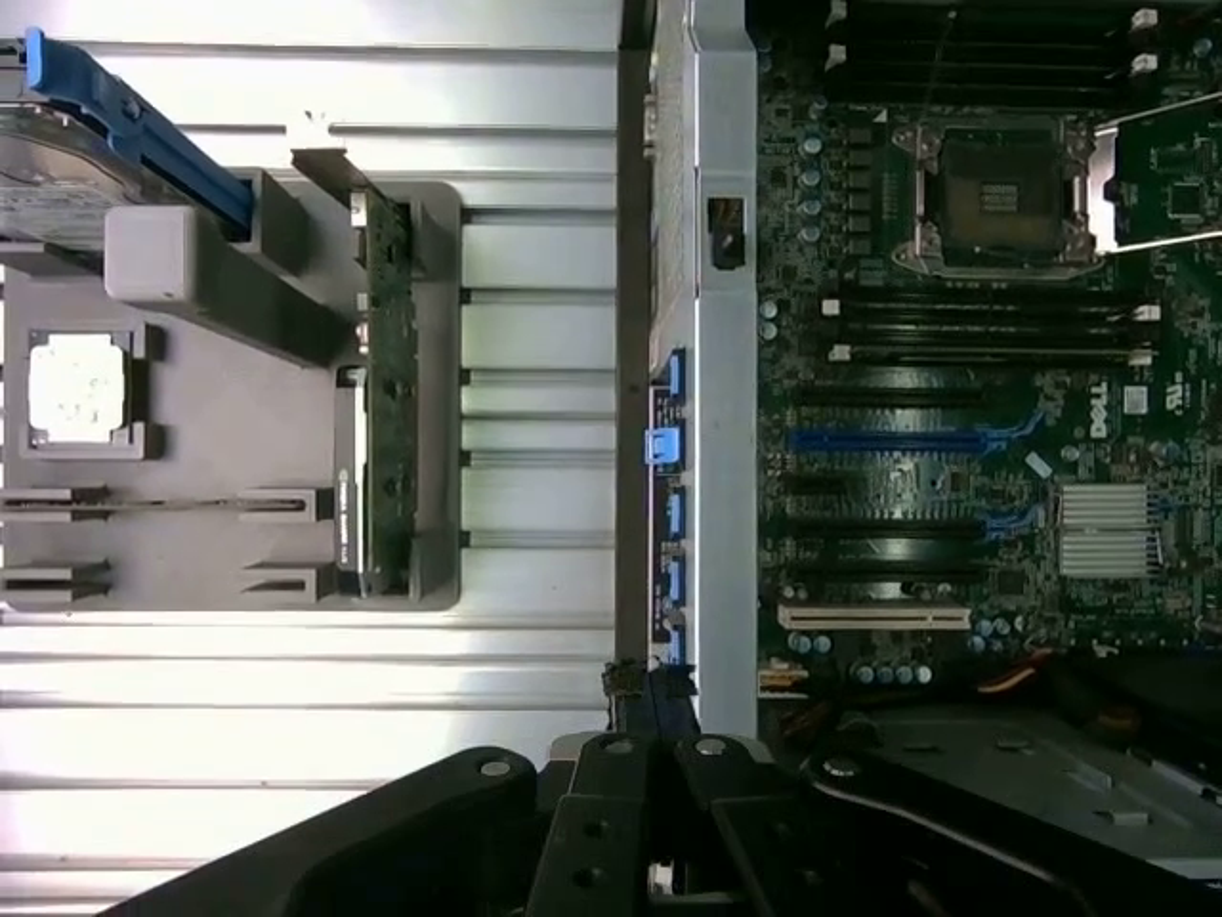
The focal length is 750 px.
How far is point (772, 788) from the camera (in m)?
0.097
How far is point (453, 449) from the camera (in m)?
0.365
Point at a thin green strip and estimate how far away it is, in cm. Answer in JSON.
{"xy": [388, 381], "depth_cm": 30.6}
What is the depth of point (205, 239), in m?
0.229
